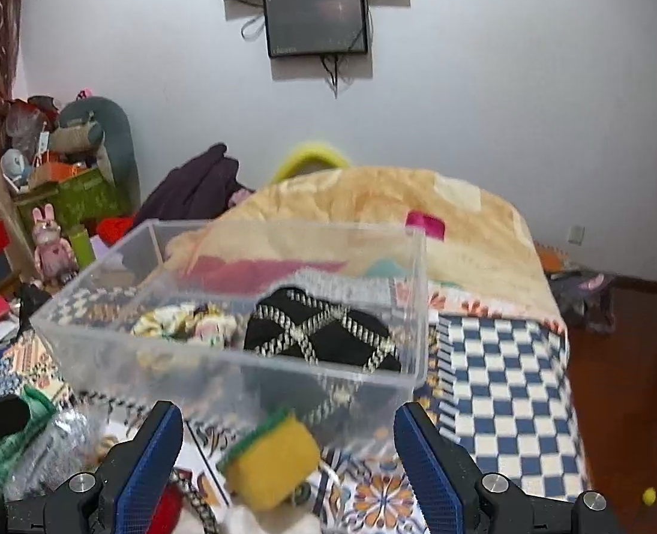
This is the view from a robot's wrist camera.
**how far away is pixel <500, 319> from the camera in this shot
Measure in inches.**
roughly 12 inches

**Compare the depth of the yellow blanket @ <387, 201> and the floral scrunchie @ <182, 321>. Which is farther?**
the yellow blanket

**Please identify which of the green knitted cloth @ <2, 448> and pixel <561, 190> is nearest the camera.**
the green knitted cloth @ <2, 448>

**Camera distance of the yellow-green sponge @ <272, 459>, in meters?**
roughly 0.13 meters

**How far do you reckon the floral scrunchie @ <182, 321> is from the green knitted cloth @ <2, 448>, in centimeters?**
roughly 18 centimeters

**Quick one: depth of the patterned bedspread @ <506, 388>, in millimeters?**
roughly 232 millimeters

